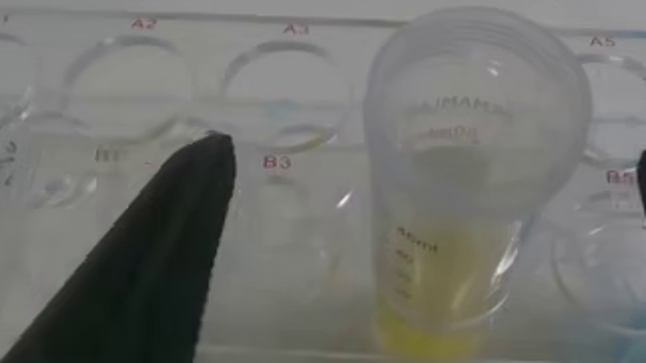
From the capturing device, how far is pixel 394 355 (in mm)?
186

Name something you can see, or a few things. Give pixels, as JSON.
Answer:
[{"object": "clear rack", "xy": [45, 207]}]

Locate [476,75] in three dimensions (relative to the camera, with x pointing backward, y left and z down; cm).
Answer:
(-9.4, -2.3, -1.5)

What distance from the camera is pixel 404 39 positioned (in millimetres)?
94

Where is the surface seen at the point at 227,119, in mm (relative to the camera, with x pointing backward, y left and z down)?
(-218, 31, -20)

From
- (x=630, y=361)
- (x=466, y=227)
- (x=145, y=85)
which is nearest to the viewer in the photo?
(x=466, y=227)

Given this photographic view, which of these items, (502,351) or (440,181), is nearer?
(440,181)

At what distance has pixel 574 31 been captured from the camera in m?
0.238

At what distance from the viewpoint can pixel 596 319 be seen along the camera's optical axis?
0.184 metres

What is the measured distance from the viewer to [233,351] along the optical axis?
7.51 inches

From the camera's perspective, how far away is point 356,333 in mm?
190

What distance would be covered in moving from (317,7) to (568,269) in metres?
0.137

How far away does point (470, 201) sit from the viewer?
9.3 cm

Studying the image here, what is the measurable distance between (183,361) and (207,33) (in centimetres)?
17.3

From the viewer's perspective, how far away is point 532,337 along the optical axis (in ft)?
0.606

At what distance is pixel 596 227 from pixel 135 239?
0.481ft

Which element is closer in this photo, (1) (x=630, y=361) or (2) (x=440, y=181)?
(2) (x=440, y=181)
